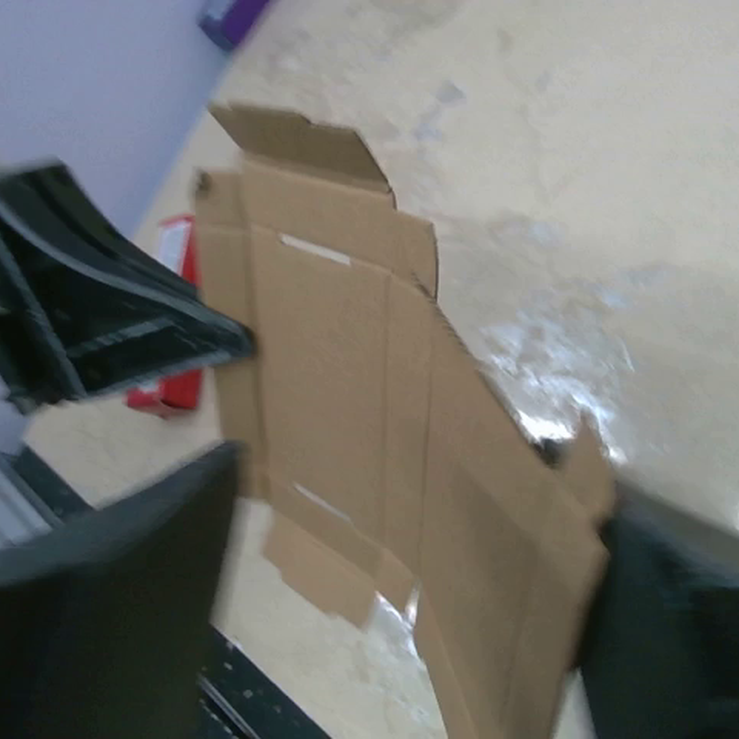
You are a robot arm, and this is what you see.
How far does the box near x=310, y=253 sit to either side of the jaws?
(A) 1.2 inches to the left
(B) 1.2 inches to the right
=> A
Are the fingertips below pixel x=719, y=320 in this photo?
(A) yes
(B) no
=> A
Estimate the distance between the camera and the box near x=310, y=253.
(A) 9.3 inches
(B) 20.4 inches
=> A
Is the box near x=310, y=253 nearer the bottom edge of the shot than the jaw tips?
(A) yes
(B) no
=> B
